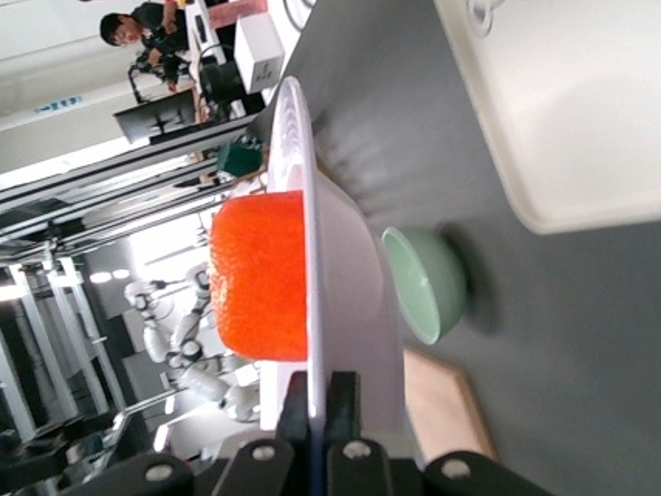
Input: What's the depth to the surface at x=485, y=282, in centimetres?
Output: 60.0
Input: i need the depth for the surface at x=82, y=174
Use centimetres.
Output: 137.9
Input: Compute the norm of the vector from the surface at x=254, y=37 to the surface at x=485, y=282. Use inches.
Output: 28.2
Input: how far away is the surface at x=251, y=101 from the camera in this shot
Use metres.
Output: 1.364
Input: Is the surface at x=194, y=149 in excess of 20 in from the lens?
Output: yes
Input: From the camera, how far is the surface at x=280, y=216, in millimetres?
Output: 205
